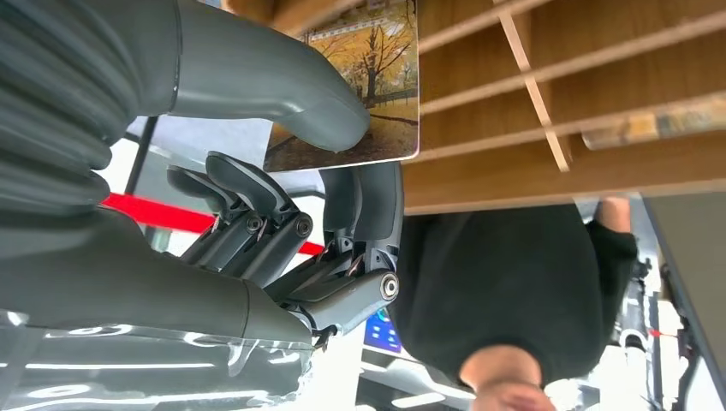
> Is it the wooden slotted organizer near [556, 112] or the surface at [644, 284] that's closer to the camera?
The wooden slotted organizer near [556, 112] is nearer the lens.
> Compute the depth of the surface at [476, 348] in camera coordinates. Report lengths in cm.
Roughly 67.0 cm from the viewpoint.
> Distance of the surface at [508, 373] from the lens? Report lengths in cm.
About 62.4 cm from the camera.
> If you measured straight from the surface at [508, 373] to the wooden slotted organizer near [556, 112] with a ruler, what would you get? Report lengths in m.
About 0.604 m apart.
